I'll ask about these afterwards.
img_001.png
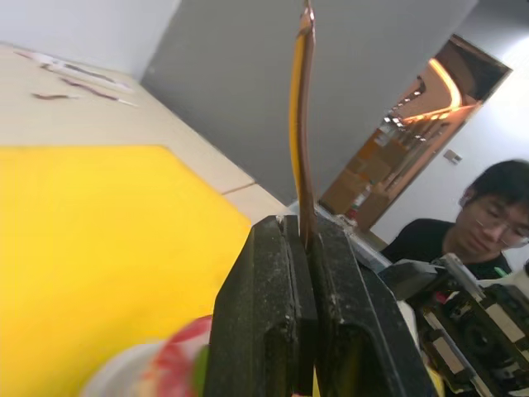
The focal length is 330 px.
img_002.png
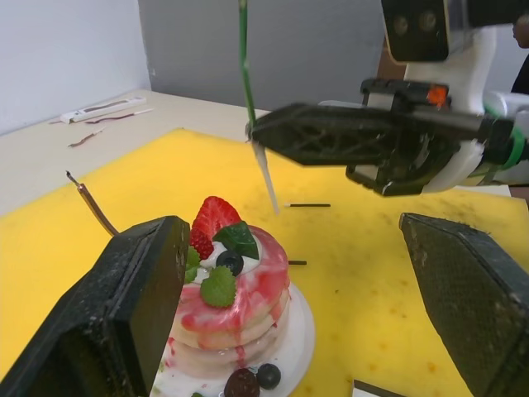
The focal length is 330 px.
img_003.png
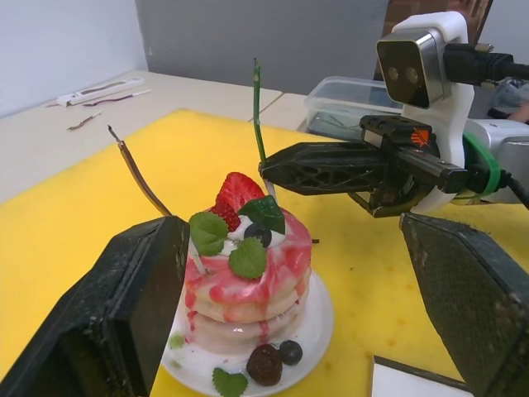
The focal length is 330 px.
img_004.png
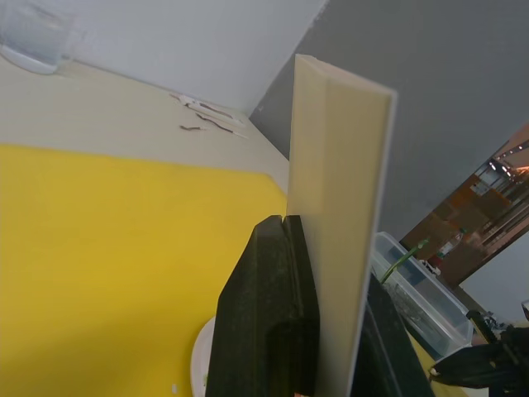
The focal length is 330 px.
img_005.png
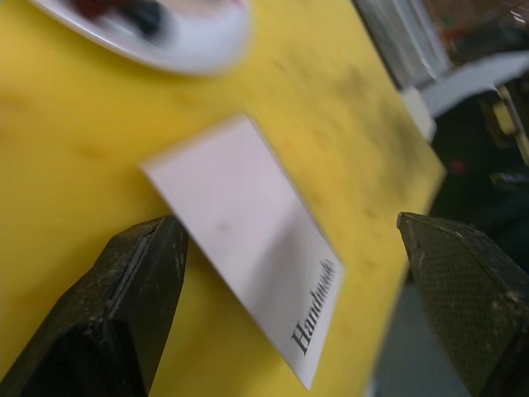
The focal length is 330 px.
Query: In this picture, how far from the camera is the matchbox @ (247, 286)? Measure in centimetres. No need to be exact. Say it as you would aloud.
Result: Nine centimetres
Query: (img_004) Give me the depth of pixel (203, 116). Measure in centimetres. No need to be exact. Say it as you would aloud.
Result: Seventy centimetres
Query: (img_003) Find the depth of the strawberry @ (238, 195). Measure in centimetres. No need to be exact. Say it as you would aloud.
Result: Eighteen centimetres
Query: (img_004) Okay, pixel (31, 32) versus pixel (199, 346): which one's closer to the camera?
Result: Pixel (199, 346)
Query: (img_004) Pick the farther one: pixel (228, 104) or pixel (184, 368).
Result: Pixel (228, 104)
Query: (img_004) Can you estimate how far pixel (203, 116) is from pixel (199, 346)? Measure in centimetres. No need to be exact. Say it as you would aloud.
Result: Fifty-five centimetres
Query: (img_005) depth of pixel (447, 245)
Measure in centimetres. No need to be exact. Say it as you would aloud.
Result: Eight centimetres
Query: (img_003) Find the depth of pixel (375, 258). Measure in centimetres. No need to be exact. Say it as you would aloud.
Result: Twenty-six centimetres
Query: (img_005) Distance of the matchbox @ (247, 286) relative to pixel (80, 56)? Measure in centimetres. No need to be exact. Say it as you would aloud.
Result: Eight centimetres
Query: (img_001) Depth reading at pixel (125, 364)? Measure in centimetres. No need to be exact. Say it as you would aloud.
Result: Eighteen centimetres
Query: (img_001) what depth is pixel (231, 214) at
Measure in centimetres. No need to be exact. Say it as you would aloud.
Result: Forty-five centimetres
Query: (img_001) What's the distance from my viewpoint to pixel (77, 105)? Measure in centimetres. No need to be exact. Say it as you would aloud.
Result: Forty-nine centimetres
